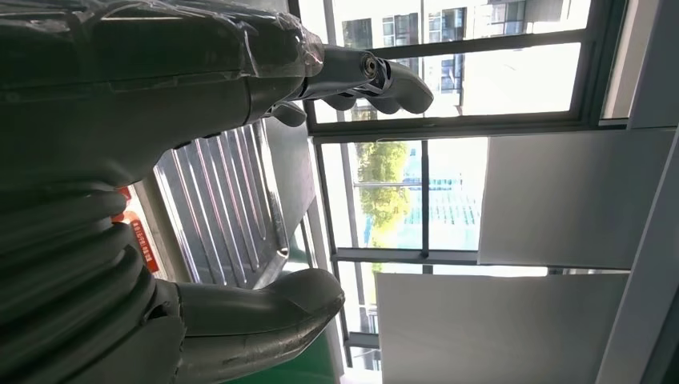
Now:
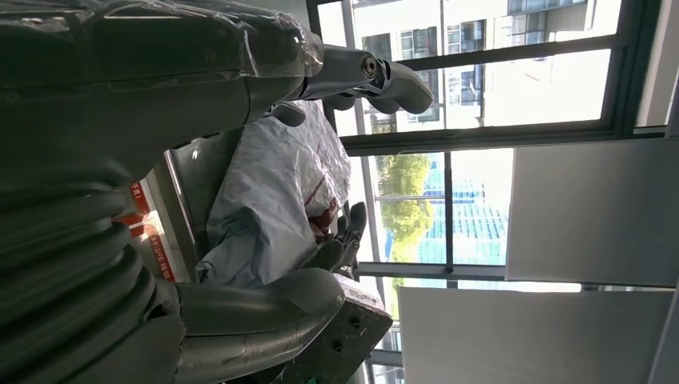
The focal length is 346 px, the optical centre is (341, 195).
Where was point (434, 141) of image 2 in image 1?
[412, 129]
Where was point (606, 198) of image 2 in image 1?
[573, 186]
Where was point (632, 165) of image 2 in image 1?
[598, 155]
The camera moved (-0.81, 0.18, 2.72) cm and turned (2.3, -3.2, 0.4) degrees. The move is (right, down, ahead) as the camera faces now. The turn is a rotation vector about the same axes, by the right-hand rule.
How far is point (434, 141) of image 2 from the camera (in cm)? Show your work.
In image 1: (412, 129)
Lens distortion: small
With the camera's turn undone = (412, 129) rotated by (-2.3, 3.2, -0.4) degrees = (431, 142)
Parallax in x = 431 − 434 = -3 px, too small to triangulate
Estimated depth ≈ 285.2 cm
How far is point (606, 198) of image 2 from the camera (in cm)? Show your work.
In image 1: (573, 186)
Lens distortion: small
With the camera's turn undone = (573, 186) rotated by (-2.3, 3.2, -0.4) degrees = (602, 198)
Parallax in x = 602 − 606 = -4 px, too small to triangulate
Estimated depth ≈ 242.4 cm
